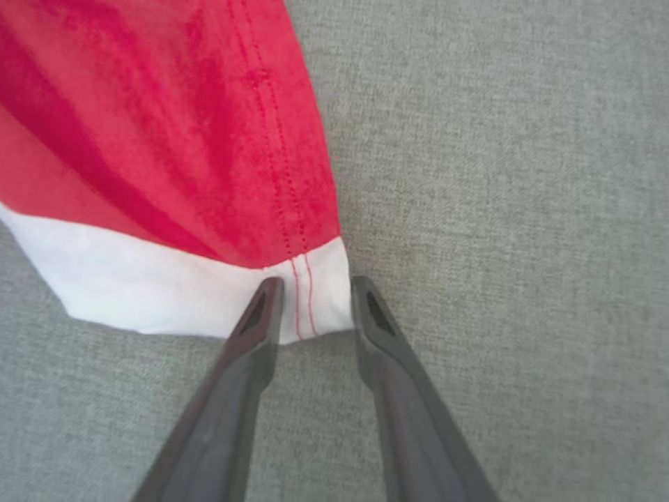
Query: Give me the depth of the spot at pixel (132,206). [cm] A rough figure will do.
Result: 10 cm
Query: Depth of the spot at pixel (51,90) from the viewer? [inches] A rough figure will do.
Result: 4 in
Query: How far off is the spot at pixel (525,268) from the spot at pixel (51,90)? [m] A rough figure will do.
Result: 0.15 m
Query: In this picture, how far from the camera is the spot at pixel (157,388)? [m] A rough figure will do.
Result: 0.10 m
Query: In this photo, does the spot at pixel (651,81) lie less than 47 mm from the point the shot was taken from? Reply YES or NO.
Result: NO
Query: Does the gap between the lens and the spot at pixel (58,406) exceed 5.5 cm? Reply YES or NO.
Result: YES
